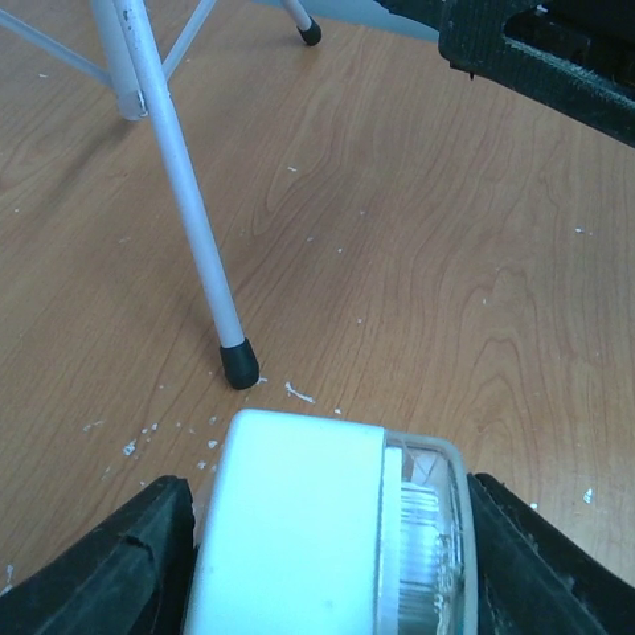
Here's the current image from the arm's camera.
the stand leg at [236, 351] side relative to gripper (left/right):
Left.
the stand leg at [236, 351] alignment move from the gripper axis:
Left: 47 millimetres / down: 63 millimetres.
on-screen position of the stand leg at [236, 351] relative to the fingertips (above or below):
Above.
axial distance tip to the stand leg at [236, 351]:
178 millimetres.
